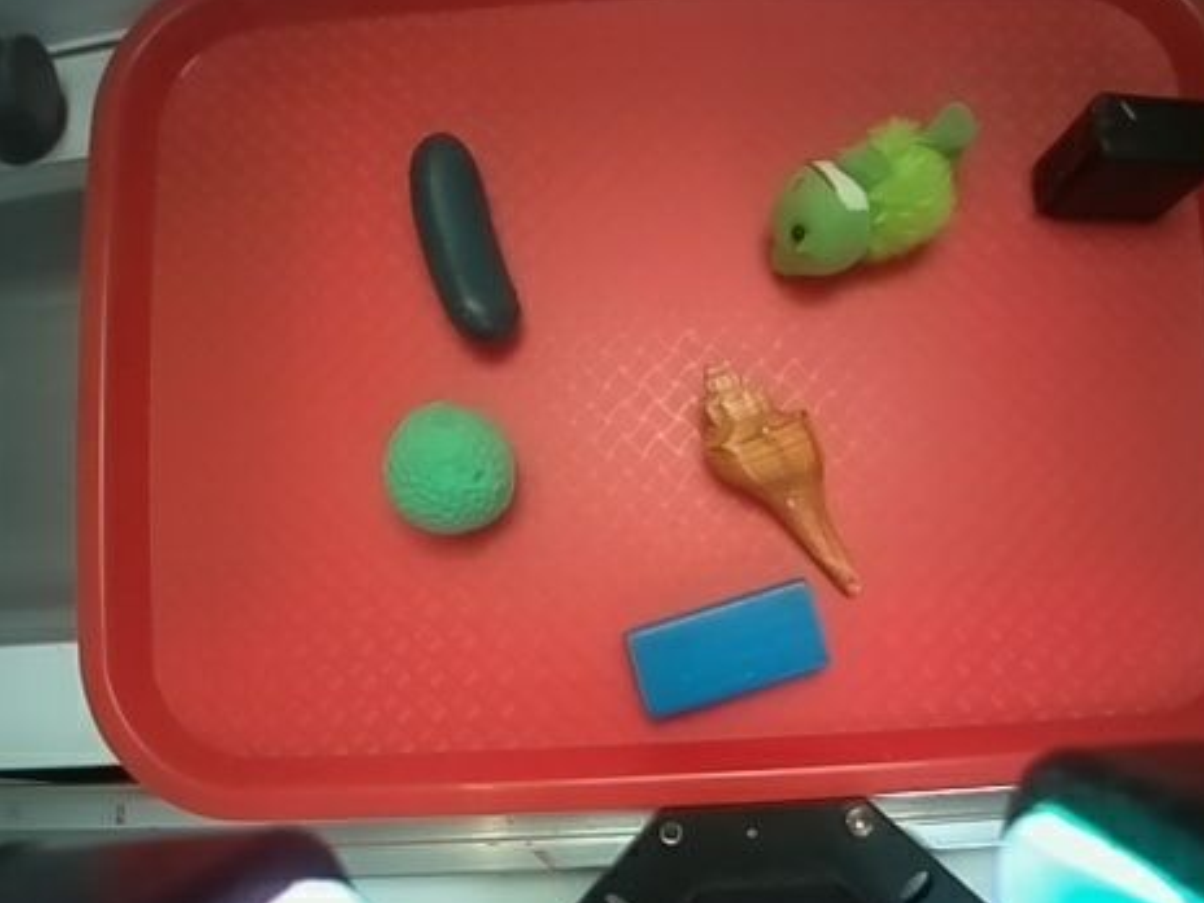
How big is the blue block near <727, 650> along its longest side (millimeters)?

62 millimeters

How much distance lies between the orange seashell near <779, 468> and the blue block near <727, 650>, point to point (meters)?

0.060 meters

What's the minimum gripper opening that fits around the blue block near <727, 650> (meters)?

0.030 meters

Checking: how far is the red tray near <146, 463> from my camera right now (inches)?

11.2 inches

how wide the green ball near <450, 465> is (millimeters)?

38 millimeters

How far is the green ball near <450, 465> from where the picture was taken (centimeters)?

25.4 centimeters

